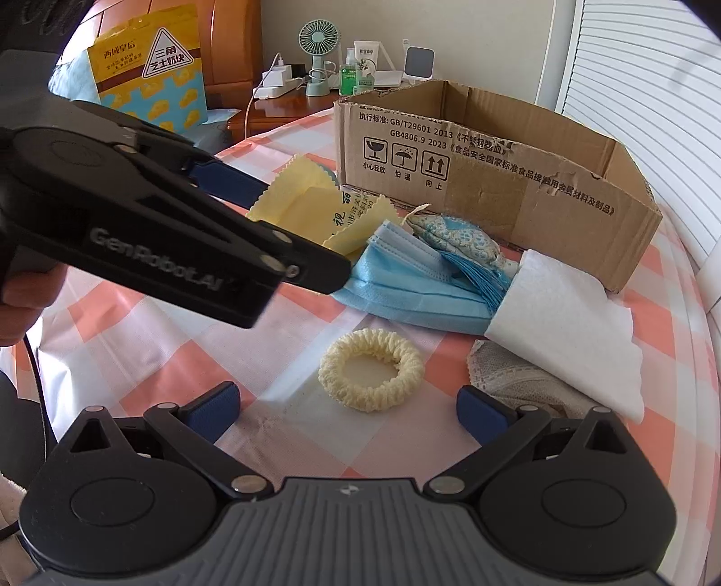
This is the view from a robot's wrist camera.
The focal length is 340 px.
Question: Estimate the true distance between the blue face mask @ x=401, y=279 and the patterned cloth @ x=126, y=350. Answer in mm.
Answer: ~161 mm

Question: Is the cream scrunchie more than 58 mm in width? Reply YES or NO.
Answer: NO

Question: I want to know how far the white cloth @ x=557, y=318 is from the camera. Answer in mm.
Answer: ~150 mm

